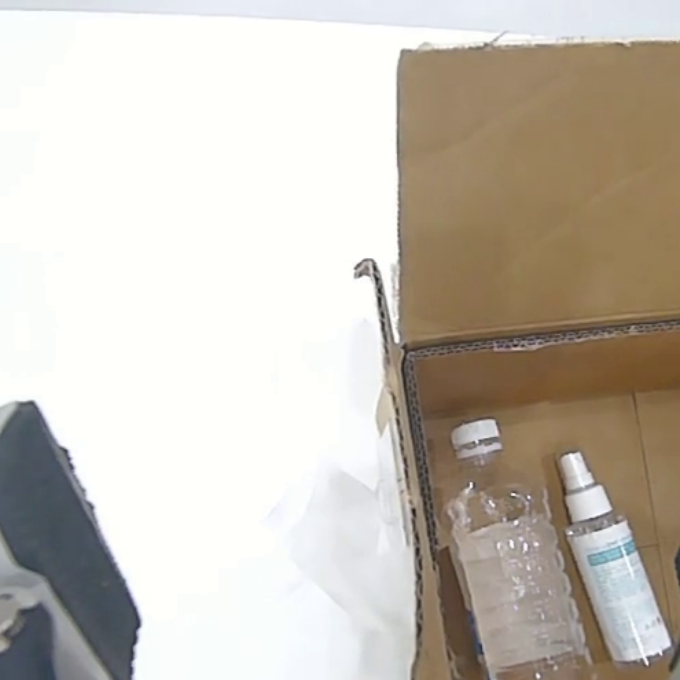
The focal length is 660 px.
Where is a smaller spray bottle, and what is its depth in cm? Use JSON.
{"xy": [609, 572], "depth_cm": 41.2}
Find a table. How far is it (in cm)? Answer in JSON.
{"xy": [85, 238], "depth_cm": 45.2}
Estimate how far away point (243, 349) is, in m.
0.451
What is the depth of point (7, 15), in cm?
47.2
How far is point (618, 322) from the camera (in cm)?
30.6
